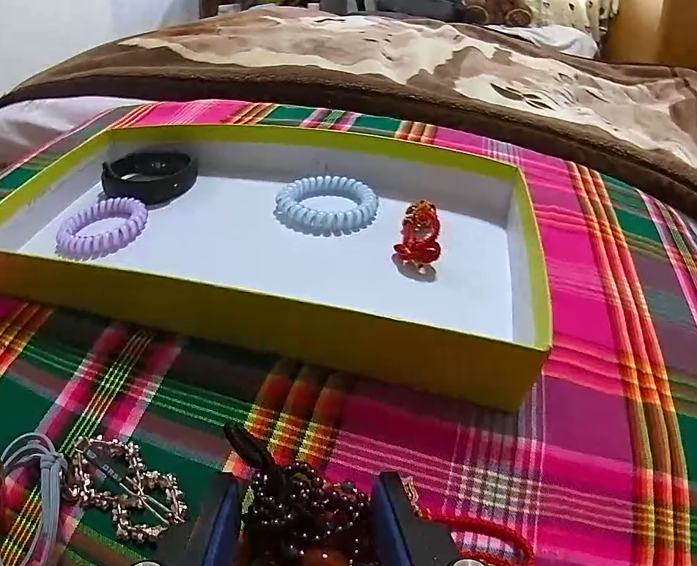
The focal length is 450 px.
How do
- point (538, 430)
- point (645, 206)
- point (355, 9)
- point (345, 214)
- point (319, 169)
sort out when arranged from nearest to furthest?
point (538, 430)
point (345, 214)
point (319, 169)
point (645, 206)
point (355, 9)

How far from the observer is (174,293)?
0.15 meters

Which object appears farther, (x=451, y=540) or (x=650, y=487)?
(x=650, y=487)

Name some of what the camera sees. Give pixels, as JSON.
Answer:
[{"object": "dark bead bracelet", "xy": [313, 529]}]

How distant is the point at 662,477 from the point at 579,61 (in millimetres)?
1824

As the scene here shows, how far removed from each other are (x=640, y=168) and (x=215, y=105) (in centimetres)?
45.0

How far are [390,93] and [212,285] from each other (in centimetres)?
42.7

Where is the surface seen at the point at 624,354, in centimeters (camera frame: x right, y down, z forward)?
(12.8, 2.6, 17.8)

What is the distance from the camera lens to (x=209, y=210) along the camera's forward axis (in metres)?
0.24

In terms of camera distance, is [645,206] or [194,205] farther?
[645,206]

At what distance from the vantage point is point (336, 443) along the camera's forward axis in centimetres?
13.8

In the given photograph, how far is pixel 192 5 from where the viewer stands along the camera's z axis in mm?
2018

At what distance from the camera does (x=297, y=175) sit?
0.28 metres

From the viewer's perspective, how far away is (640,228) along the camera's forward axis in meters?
0.27

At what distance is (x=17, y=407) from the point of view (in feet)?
0.45

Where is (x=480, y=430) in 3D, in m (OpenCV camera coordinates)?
(0.046, 0.049, 0.144)

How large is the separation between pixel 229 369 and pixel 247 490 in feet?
0.16

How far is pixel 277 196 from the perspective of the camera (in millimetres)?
240
